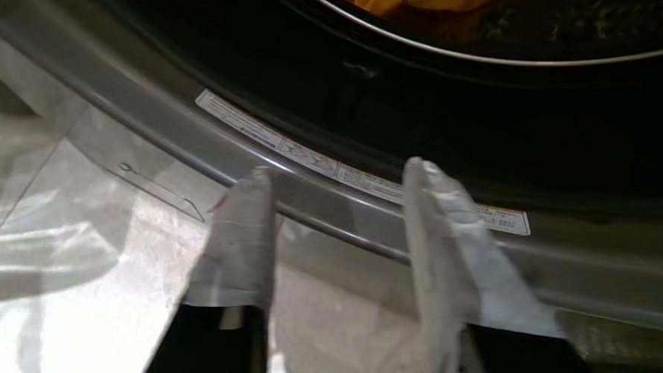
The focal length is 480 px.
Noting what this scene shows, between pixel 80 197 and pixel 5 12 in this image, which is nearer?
pixel 5 12

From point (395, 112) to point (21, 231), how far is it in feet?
1.854

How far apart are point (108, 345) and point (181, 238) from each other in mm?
164

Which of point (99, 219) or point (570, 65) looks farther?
point (99, 219)

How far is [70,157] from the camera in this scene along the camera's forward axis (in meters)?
0.666

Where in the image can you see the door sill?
(156, 96)

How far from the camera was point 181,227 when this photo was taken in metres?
0.656

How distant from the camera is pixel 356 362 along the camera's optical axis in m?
0.628

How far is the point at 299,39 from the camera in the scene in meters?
0.335

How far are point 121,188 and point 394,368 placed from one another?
0.445 m

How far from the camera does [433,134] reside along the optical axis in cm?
31.6

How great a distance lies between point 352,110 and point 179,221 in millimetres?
416

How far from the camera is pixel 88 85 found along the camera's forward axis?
31.8 centimetres

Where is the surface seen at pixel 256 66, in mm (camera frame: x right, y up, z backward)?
(-50, 80, -321)

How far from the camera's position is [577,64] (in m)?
0.316

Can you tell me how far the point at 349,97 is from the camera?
0.325 meters

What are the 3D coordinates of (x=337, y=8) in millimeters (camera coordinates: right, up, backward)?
(4, 125, -343)
